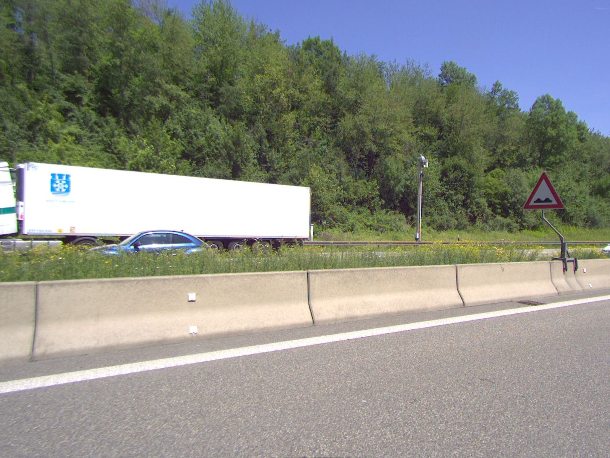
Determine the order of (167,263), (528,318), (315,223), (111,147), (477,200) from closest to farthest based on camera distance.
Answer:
1. (167,263)
2. (528,318)
3. (315,223)
4. (111,147)
5. (477,200)

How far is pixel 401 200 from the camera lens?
47.5m

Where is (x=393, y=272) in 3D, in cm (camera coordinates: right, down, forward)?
(166, 78, 692)

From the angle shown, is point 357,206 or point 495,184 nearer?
point 357,206

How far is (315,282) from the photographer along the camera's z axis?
608cm

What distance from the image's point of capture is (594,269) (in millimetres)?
10490

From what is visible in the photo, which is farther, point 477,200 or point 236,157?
point 477,200

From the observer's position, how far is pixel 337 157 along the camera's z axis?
133 ft

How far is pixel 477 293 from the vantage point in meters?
7.85

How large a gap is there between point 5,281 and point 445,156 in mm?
60109

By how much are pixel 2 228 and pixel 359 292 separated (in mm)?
16416

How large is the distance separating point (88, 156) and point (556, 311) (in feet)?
112

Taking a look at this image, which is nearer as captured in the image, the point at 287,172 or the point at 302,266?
the point at 302,266

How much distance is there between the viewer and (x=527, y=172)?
59362 millimetres

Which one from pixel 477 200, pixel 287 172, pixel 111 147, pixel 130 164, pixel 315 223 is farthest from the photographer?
pixel 477 200

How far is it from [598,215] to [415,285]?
74.6 metres

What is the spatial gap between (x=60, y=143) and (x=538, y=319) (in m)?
31.2

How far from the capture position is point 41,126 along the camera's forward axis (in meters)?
31.6

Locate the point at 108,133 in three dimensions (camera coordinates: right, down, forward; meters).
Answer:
(-16.68, -7.79, 33.00)

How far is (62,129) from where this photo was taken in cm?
3114

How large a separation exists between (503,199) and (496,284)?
49.6 metres

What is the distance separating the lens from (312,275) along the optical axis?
6110 millimetres

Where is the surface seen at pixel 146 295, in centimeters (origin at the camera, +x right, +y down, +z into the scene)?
(-204, 83, 499)
